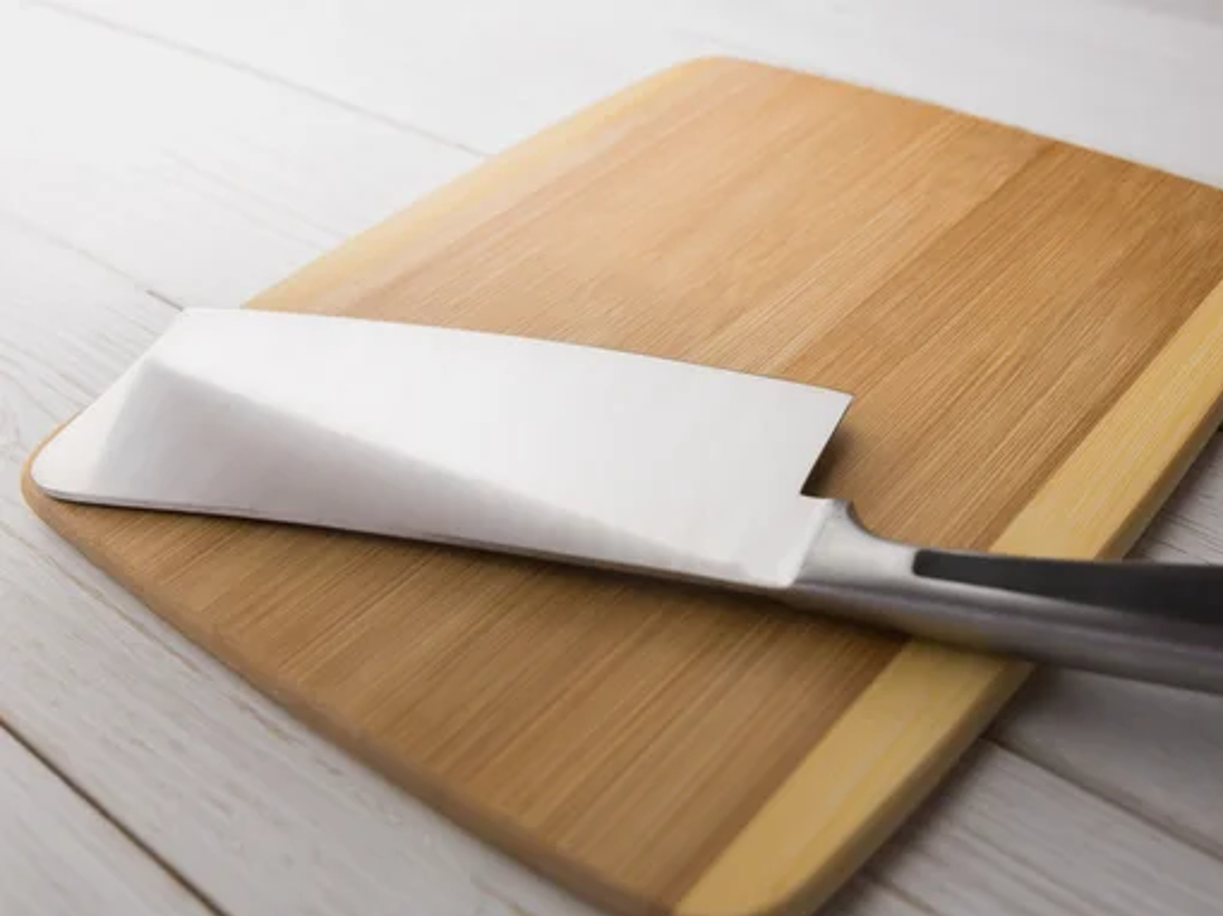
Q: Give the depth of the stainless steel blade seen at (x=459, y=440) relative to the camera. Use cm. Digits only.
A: 50.4
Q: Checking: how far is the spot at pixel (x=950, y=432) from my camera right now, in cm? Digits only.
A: 52.1
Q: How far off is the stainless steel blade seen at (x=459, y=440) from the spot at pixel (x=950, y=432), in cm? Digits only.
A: 11.7
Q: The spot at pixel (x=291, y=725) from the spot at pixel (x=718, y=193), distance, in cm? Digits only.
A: 21.5
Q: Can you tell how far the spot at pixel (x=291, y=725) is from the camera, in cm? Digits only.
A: 47.9
